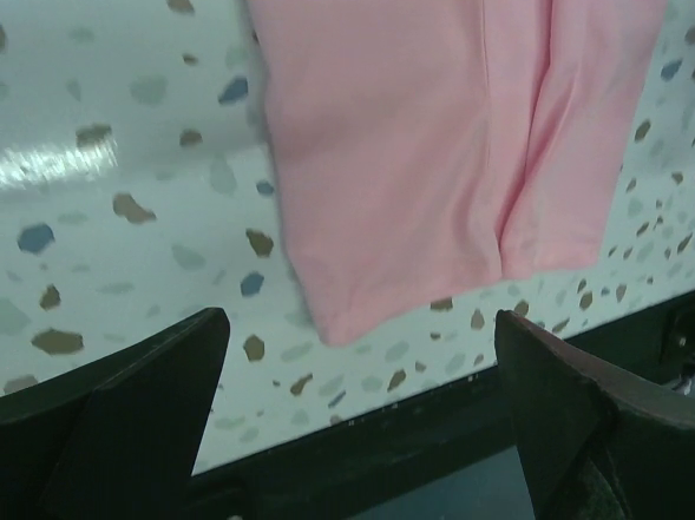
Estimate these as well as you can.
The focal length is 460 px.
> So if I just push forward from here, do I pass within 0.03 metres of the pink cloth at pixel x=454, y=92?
No.
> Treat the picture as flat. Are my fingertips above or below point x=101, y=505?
Above.
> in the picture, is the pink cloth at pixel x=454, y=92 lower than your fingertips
No.
